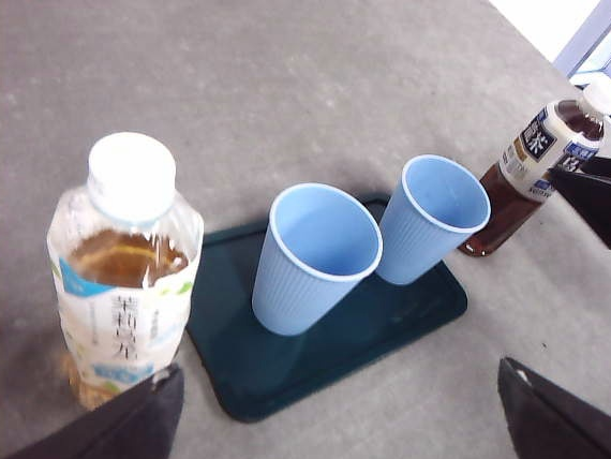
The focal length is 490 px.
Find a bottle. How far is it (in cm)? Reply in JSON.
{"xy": [123, 238], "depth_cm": 19.6}
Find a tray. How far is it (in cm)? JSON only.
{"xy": [262, 370], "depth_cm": 37.7}
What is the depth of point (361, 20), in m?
0.756
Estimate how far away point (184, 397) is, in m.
0.349
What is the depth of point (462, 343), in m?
0.470
